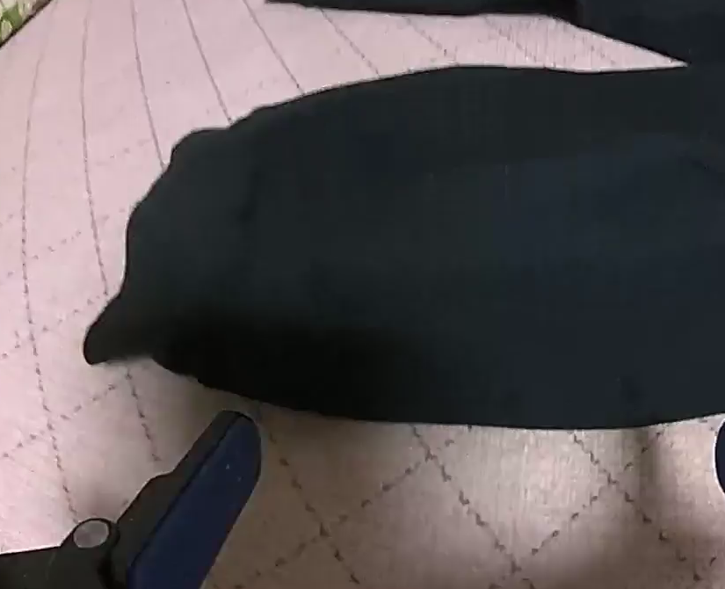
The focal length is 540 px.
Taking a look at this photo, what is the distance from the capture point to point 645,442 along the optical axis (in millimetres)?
121

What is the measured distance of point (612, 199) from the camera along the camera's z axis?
0.152 meters

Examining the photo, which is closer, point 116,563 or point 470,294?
point 116,563

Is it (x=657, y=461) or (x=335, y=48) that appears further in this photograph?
(x=335, y=48)

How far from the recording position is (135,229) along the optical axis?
0.162 meters

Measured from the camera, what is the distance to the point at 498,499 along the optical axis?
0.119 meters

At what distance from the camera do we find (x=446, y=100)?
18.1 centimetres

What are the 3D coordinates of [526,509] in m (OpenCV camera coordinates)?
(0.036, 0.052, 0.116)

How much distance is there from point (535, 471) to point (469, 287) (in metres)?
0.051

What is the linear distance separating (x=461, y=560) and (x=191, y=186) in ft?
0.450

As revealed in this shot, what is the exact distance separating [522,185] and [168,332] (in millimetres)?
113

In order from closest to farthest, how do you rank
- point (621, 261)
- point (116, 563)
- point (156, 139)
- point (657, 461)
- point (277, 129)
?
point (116, 563)
point (657, 461)
point (621, 261)
point (277, 129)
point (156, 139)

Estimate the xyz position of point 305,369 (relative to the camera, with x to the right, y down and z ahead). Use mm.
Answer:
(-15, 19, 139)

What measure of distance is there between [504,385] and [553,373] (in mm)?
13

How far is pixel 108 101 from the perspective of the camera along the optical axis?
0.755 ft

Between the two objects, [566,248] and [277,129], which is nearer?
[566,248]

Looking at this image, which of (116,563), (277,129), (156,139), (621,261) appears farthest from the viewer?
(156,139)

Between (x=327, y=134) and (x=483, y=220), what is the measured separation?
6.3 cm

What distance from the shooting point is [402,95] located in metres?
0.183

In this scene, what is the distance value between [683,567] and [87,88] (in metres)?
0.311

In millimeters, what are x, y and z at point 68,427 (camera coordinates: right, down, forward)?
(-90, 40, 141)

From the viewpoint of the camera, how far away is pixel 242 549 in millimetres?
120

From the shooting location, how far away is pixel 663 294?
132mm
